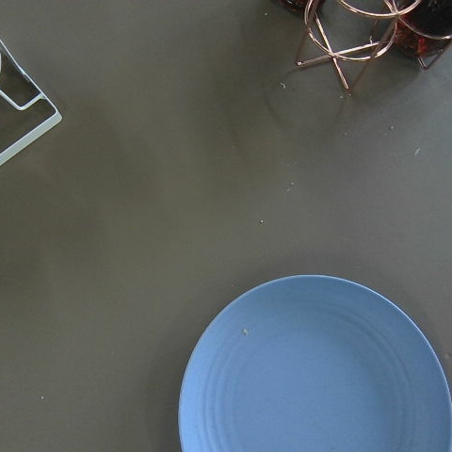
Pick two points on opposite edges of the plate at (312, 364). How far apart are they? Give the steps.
Physical size ≈ 21.3 cm
Edges: (188, 363), (439, 363)
Size in pixels = 439 - 188 = 251 px
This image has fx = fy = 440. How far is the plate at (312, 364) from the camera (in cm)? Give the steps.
Depth = focal length · physical size / size in pixels = 440 · 21.3 / 251 = 37.3 cm
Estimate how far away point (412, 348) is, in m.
0.378
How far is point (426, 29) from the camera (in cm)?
41.3
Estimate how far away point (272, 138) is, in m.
0.436
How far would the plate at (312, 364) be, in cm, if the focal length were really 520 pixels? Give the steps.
Depth = focal length · physical size / size in pixels = 520 · 21.3 / 251 = 44.1 cm
